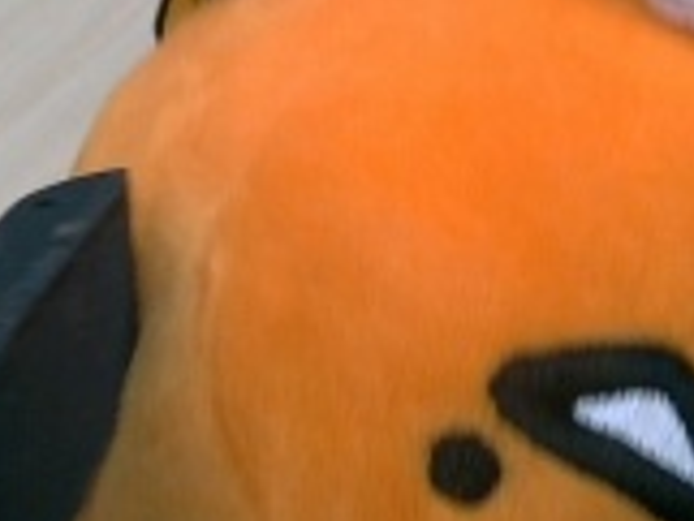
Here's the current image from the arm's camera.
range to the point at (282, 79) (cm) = 9.3
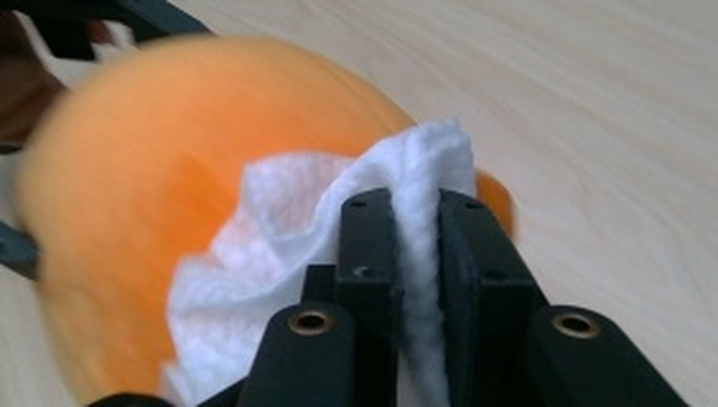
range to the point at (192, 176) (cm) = 13.1
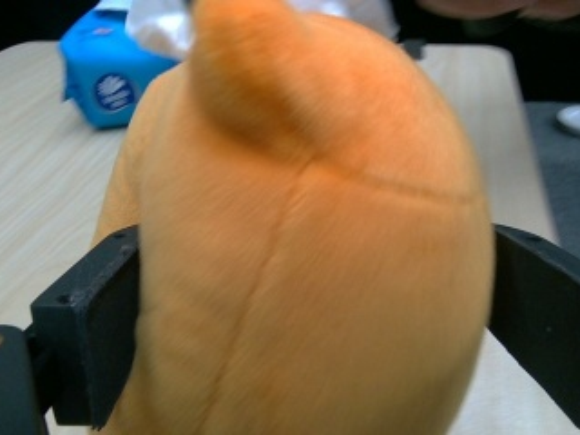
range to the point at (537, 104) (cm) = 150.1
